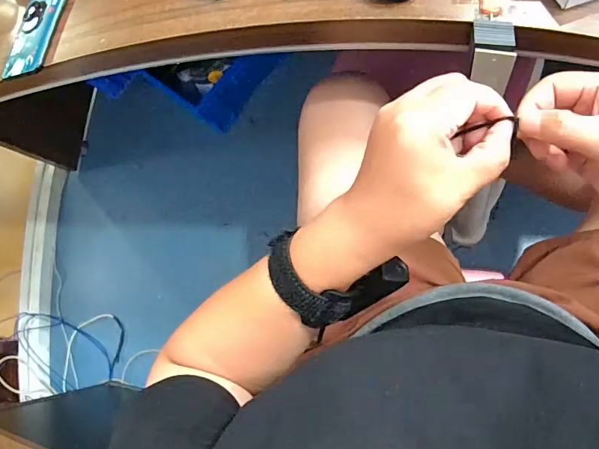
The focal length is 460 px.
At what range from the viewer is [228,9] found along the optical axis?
388 millimetres

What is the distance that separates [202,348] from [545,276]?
0.390 m

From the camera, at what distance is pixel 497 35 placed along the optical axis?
313 mm

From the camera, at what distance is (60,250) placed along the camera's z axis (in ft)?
4.258

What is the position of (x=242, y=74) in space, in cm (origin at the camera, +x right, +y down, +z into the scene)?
(-14.2, -35.5, 105.8)

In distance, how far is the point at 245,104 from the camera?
1.076 meters

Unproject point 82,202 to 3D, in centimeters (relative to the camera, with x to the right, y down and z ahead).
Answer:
(-66.2, -7.8, 129.7)

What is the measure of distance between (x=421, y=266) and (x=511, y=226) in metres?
0.599

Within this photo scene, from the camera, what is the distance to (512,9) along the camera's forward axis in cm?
32.1

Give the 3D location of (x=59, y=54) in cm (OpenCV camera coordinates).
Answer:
(-27.3, -19.1, 44.2)

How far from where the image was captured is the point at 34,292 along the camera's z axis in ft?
4.152

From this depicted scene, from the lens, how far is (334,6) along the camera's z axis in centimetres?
36.3

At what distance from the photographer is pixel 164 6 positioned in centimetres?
40.7

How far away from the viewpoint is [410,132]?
0.230 metres

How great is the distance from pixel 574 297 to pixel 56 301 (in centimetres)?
136.3
